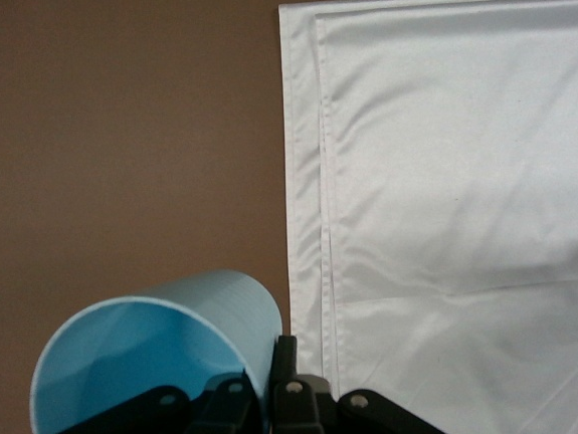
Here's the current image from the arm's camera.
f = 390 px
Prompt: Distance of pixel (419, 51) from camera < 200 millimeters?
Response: No.

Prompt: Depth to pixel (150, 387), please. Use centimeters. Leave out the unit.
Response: 18.1

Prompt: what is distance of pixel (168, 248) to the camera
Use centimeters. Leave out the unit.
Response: 50.9

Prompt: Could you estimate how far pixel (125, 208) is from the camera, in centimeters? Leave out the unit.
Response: 50.6

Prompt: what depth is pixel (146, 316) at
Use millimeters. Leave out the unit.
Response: 185

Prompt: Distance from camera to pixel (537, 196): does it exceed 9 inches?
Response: Yes.

